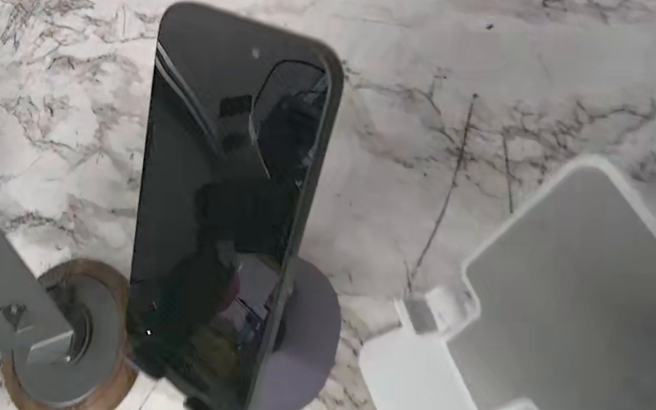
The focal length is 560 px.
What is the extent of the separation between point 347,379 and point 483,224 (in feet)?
0.315

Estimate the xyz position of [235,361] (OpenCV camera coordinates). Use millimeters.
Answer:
(-36, 55, 207)

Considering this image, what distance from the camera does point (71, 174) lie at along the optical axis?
1.127 feet

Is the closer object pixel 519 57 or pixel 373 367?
pixel 373 367

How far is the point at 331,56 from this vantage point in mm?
165

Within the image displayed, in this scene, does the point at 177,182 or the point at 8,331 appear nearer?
the point at 177,182

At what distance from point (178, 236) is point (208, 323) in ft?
0.110

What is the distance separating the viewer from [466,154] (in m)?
0.316

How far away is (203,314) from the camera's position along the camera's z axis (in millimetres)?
210

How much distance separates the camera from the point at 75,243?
0.323 meters

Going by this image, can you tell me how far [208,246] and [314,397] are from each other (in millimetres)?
109

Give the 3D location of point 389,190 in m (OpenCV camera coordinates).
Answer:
(0.027, -0.007, 0.313)

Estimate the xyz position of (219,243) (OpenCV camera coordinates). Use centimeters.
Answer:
(-4.0, 1.3, 19.8)

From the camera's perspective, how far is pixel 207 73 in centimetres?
18.4

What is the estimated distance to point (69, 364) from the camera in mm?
279

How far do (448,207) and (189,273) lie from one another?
5.76 inches

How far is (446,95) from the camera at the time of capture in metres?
0.332

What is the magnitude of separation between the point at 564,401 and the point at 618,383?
0.064 ft

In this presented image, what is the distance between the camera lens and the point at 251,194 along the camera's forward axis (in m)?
0.186

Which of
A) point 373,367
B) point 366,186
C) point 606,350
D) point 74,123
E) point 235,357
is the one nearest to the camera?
point 606,350

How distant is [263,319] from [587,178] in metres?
0.102

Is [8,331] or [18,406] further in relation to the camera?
[18,406]

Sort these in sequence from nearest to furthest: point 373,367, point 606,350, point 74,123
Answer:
point 606,350
point 373,367
point 74,123
